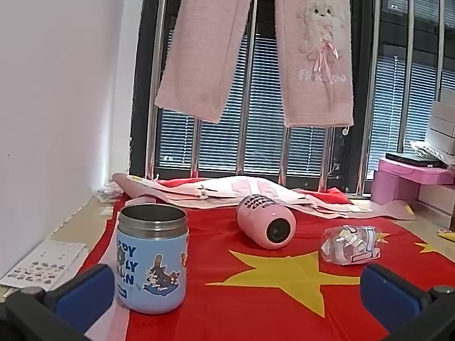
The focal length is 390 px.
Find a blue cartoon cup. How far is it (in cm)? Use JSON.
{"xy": [152, 259], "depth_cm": 40.3}
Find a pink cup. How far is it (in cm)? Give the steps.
Location: (267, 223)
Edge pixels: (250, 239), (279, 204)
Span in pixels = √((279 − 250)² + (239 − 204)²) = 45 px
True span ≈ 8.1 cm
Depth = focal length × true span ÷ span in pixels = 390 × 8.1 ÷ 45 = 70.2 cm
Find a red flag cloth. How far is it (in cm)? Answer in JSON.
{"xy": [267, 318], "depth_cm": 43.5}
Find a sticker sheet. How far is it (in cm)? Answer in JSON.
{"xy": [42, 266], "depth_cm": 50.1}
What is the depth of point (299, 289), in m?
0.524
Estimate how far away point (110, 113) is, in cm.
112.5
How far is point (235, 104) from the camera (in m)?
1.157
